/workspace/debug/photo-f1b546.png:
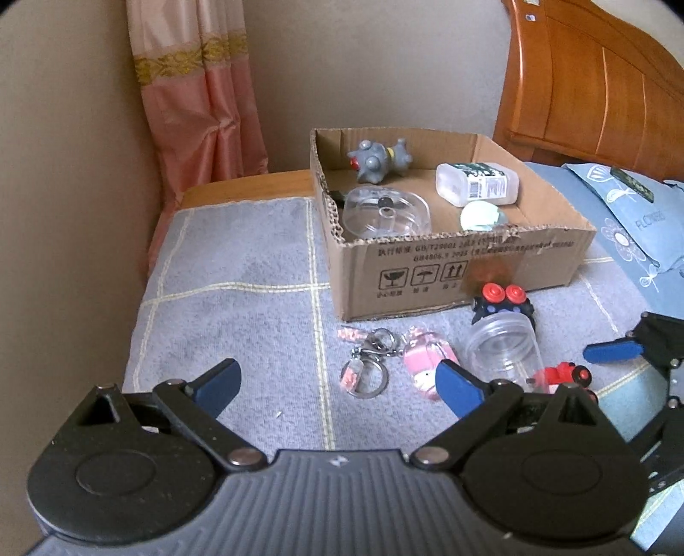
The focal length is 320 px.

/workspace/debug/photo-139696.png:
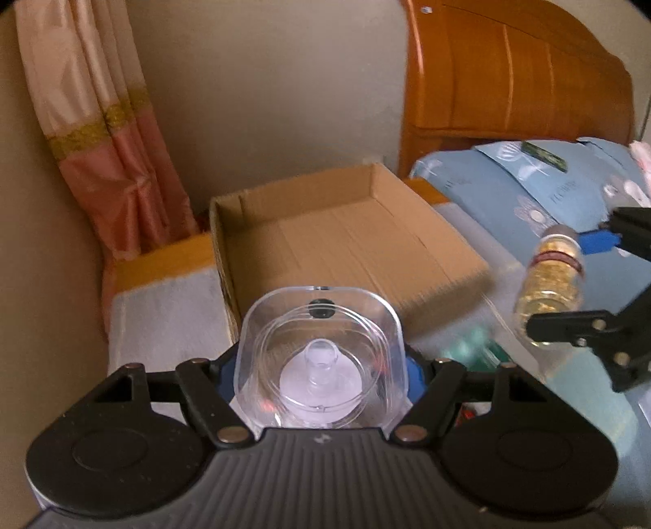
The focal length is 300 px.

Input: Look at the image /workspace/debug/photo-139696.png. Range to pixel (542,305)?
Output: Around 5.3 inches
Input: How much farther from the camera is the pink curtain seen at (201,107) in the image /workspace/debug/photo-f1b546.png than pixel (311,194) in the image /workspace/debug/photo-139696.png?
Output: 2.7 inches
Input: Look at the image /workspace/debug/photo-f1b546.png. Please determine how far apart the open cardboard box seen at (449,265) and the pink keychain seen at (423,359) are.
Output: Around 2.7 inches
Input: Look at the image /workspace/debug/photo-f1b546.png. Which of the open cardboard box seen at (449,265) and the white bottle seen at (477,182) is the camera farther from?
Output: The white bottle
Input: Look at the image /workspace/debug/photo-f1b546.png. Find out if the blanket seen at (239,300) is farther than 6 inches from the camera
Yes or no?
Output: Yes
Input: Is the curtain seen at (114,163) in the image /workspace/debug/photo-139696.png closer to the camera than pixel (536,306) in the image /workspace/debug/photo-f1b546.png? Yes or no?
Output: No
